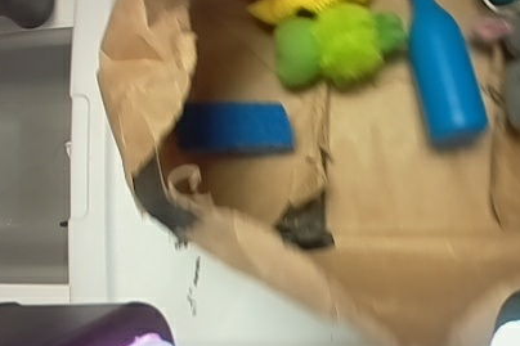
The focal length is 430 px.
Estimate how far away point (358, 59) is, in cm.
23.4
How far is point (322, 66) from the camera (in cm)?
23.9
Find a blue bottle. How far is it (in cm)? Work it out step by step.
Position in the image: (453, 109)
Edges: (411, 63), (466, 48)
Apparent size = sqrt((466 - 411)^2 + (63 - 48)^2) = 57 px
Real size ≈ 3.2 cm
Depth = focal length * real size / apparent size = 430 * 3.2 / 57 = 24.1 cm
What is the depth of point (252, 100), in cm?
26.8
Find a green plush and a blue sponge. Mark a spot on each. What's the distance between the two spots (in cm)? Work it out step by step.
Green plush: pixel (339, 45), depth ≈ 23.1 cm
Blue sponge: pixel (210, 127), depth ≈ 24.8 cm
Gap in the image plane ≈ 8.6 cm
Depth gap = 24.8 - 23.1 = 1.7 cm
Distance = sqrt(gap in the image plane^2 + depth gap^2) = sqrt(8.6^2 + 1.7^2) = 8.8 cm
